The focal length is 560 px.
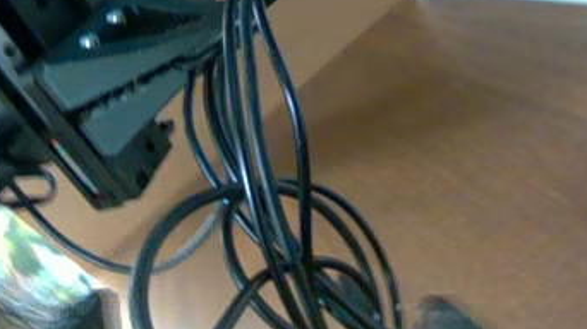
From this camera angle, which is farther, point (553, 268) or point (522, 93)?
point (522, 93)

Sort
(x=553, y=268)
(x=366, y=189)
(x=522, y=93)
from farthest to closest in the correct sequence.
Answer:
(x=366, y=189), (x=522, y=93), (x=553, y=268)

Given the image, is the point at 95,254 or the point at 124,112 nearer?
the point at 124,112

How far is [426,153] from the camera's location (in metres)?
0.65

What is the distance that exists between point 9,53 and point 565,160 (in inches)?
18.18

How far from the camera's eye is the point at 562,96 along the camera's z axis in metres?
0.57

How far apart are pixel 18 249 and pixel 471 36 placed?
2368 millimetres

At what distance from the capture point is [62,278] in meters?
2.60

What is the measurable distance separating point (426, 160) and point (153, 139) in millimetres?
428

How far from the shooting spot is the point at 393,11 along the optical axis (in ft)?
3.34

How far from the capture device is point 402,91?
786 millimetres

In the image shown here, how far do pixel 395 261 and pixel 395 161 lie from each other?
15.5cm

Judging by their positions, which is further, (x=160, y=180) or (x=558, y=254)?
(x=160, y=180)

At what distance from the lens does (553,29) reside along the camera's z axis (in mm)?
659

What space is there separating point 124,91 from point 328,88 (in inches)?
29.82

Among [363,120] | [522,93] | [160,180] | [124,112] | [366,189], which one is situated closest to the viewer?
[124,112]

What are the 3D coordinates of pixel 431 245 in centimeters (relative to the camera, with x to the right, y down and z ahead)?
(13.0, 7.6, 53.8)

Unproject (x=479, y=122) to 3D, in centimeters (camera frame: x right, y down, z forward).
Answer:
(20.6, -4.8, 62.5)

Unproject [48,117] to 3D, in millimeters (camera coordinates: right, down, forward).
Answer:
(-97, -19, 217)

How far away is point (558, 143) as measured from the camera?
528 millimetres

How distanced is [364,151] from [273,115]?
31.3 cm

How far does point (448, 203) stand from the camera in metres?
0.56

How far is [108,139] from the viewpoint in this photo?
221mm
